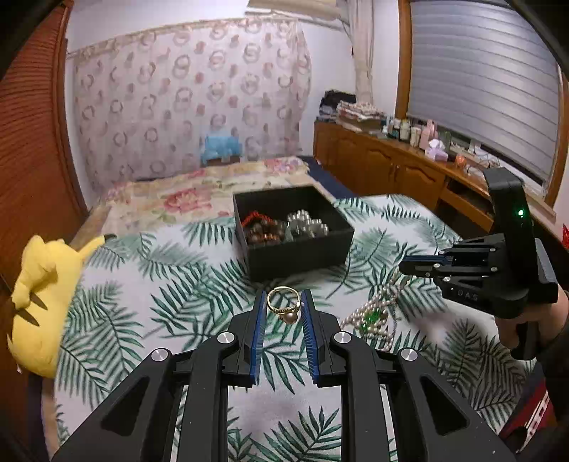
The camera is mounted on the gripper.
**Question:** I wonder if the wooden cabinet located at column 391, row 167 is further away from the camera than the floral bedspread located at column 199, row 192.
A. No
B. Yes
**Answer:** B. Yes

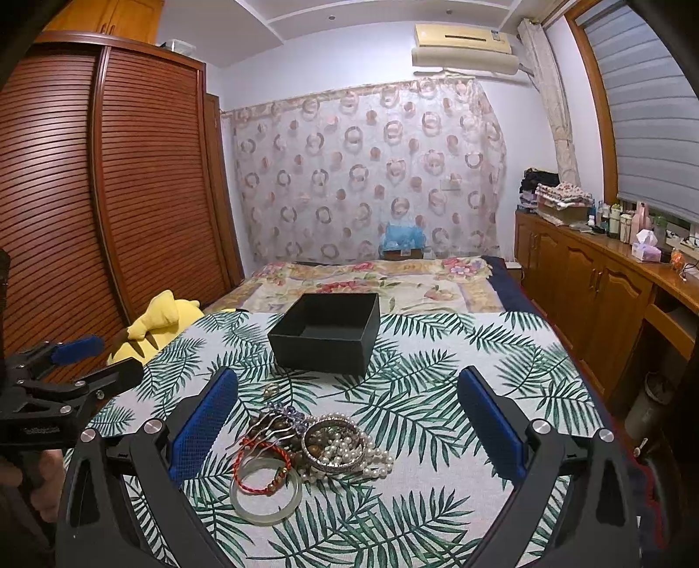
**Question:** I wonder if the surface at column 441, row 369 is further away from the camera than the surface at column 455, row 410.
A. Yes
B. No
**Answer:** A. Yes

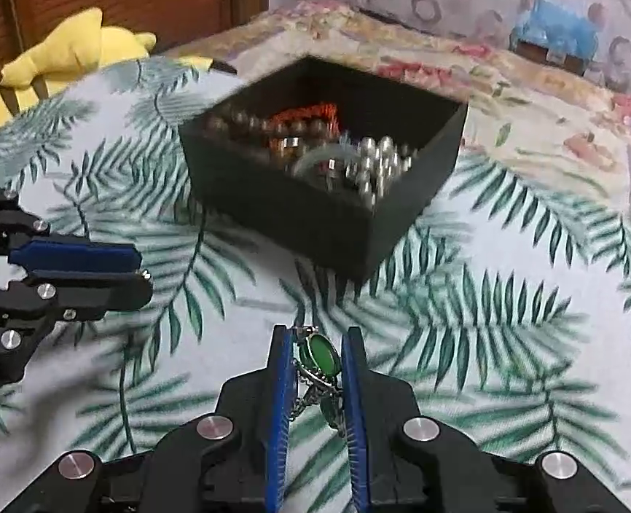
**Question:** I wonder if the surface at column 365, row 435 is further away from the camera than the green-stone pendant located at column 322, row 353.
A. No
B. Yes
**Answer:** A. No

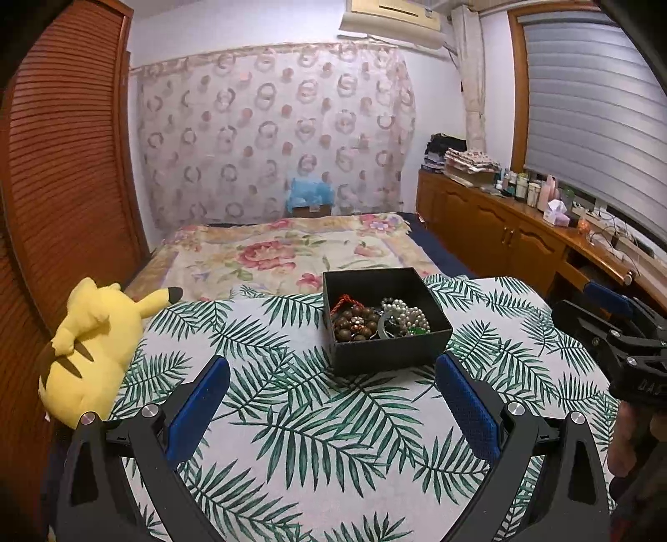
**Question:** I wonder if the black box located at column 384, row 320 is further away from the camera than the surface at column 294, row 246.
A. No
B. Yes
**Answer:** A. No

